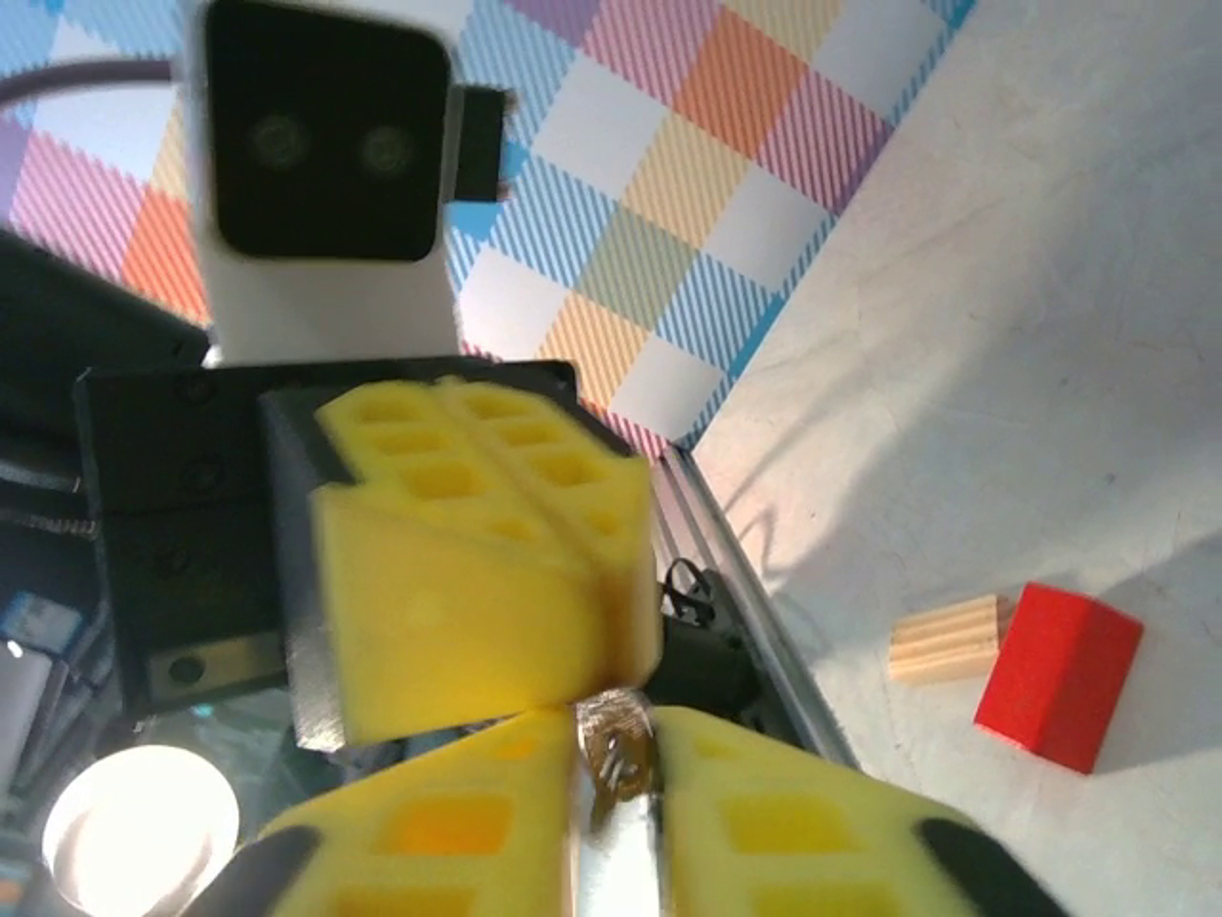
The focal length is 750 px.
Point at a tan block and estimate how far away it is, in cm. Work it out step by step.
Position in the image: (946, 637)
Edge pixels: (946, 606), (956, 678)
Span in the image = √((956 − 946)² + (678 − 606)²) = 73 px
Actual span ≈ 3.1 cm
Distance from the camera = focal length × actual span ÷ span in the image = 750 × 3.1 ÷ 73 = 31.8 cm
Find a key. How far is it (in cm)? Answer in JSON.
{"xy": [615, 751], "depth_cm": 8.3}
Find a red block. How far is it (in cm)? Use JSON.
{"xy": [1054, 673], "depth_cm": 26.5}
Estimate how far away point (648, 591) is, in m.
0.089
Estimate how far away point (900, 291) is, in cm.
50.4
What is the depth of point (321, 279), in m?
0.150
